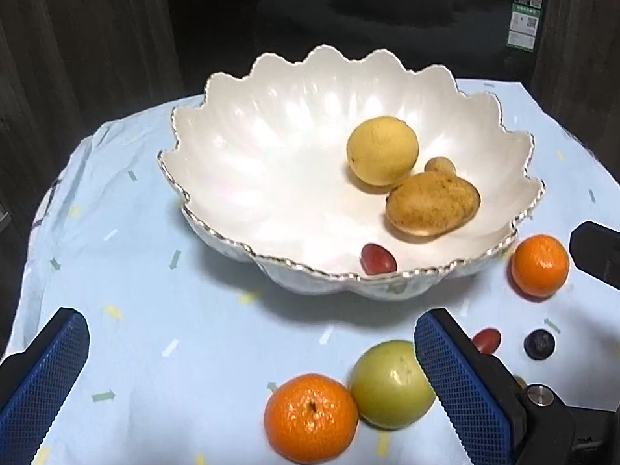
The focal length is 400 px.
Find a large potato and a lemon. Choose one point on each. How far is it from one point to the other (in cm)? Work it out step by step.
Large potato: pixel (432, 204), depth ≈ 25.1 cm
Lemon: pixel (381, 151), depth ≈ 28.6 cm
Difference in the image plane ≈ 4.6 cm
Depth difference = 28.6 - 25.1 = 3.5 cm
Straight-line distance = √(difference in the image plane² + depth difference²) = √(4.6² + 3.5²) = 5.8 cm
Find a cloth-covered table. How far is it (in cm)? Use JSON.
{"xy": [140, 341], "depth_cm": 23.3}
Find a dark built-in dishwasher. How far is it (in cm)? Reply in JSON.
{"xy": [354, 10], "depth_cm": 51.6}
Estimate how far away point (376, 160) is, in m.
0.289
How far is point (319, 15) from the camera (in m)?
0.542
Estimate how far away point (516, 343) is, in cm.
20.2
